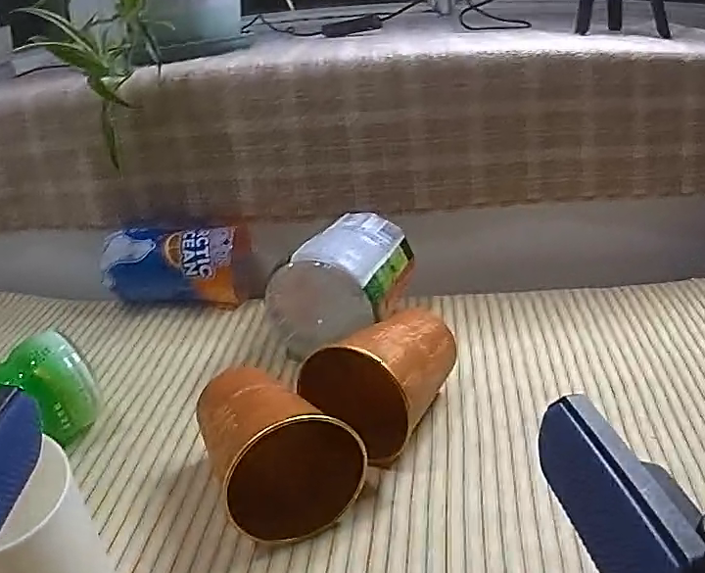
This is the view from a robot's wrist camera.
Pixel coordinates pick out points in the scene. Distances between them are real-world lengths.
The distance from pixel (x=477, y=346) to pixel (x=696, y=475) is 18.9 cm.
The estimated depth of pixel (x=696, y=475) from the camera is 29.3 cm.
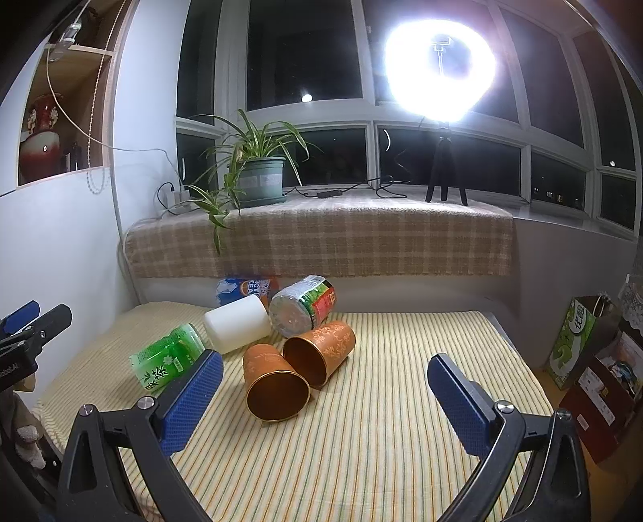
The distance from pixel (x=288, y=105) to pixel (x=169, y=364) is 121.6 cm.
The estimated depth of pixel (x=288, y=105) from the camera is 100.2 cm.
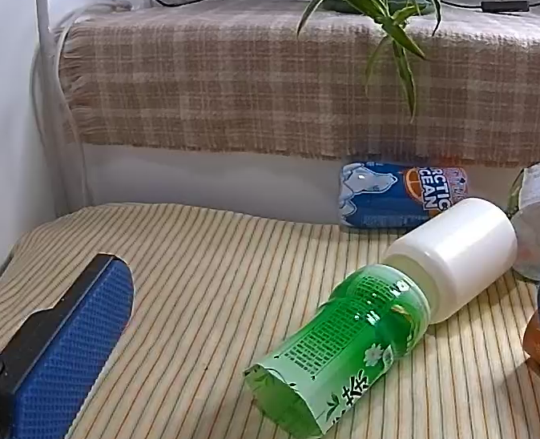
The distance from pixel (x=445, y=261) to pixel (x=396, y=291) is 5.0 cm.
The estimated depth of pixel (x=57, y=425) from the camera is 8.0 cm.
